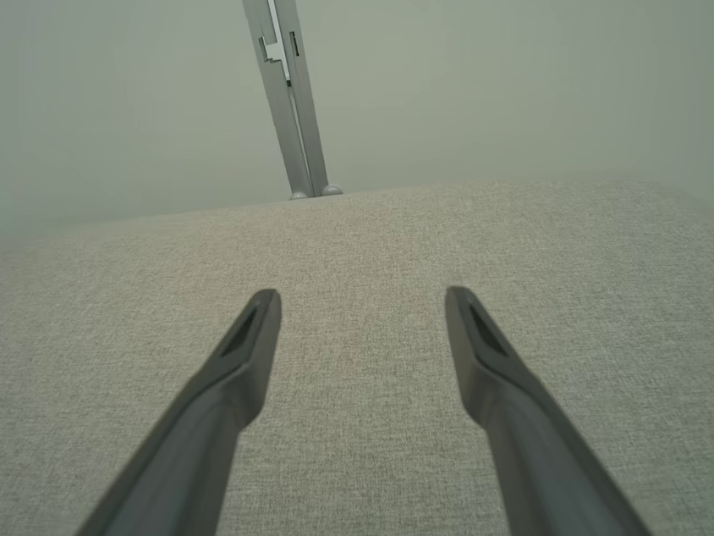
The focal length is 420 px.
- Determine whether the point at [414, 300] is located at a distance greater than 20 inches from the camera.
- no
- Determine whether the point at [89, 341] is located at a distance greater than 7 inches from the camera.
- yes
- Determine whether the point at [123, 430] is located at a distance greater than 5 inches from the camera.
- yes
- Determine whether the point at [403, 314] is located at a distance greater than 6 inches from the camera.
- yes
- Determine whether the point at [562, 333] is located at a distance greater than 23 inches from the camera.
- no
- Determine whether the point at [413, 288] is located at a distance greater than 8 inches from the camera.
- yes
